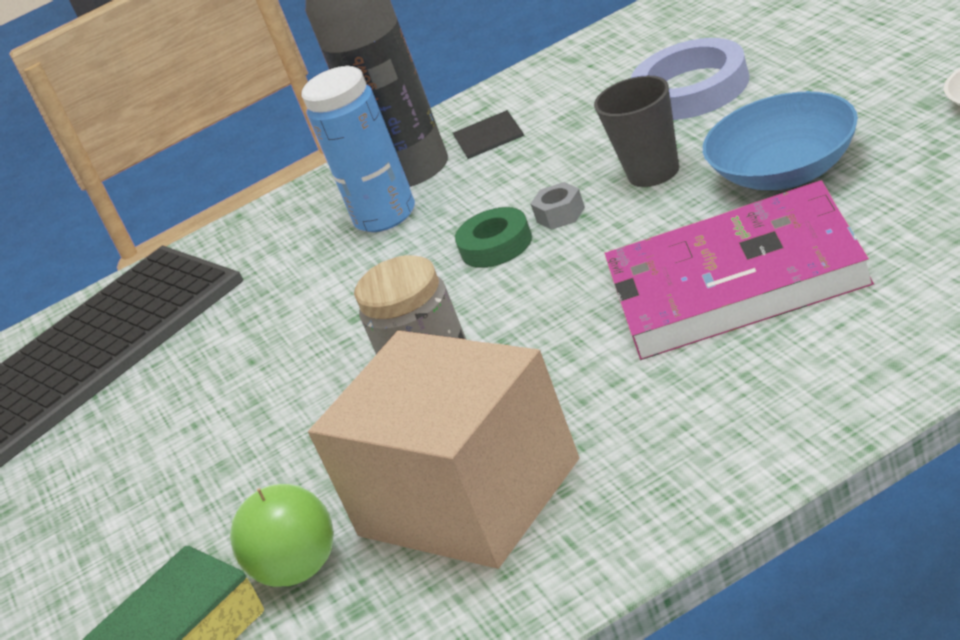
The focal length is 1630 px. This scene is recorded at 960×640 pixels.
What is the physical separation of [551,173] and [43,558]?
0.562 metres

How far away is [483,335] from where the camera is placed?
1307 mm

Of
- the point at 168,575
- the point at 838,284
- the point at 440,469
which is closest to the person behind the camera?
the point at 440,469

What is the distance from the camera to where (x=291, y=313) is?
1.429 m

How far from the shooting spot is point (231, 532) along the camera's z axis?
1114 mm

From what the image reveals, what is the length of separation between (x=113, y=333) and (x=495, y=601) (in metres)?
0.559

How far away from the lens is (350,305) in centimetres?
140.9

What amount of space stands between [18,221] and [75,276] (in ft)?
1.446

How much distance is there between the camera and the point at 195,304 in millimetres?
1470

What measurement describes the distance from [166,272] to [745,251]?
1.875 ft

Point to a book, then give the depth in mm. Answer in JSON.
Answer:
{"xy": [736, 269], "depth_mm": 1229}

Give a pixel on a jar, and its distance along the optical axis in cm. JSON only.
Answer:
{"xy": [358, 149], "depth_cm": 144.4}

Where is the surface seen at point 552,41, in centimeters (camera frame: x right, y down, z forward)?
(17.7, -67.8, 397.3)

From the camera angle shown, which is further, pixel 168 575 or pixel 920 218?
pixel 920 218

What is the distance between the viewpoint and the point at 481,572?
1.081 meters

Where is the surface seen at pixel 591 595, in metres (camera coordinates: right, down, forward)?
(0.071, 0.174, 1.032)

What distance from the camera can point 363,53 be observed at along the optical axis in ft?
4.830

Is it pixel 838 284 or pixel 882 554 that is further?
pixel 882 554

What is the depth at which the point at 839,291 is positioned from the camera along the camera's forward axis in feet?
3.944
